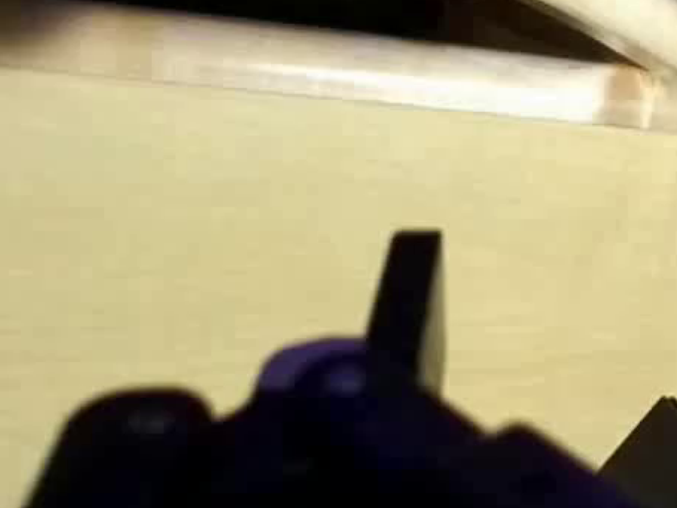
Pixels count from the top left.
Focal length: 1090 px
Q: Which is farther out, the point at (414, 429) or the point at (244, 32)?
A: The point at (244, 32).
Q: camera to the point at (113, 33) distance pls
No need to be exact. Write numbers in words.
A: Four hundred eighty-four millimetres.
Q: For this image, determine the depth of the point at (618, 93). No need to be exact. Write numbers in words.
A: Five hundred thirteen millimetres.
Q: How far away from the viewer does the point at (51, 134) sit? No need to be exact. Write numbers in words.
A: Four hundred ninety-seven millimetres.
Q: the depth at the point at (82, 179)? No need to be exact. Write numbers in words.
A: Five hundred nine millimetres.
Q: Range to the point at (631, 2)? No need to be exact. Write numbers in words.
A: Four hundred fifty-six millimetres.
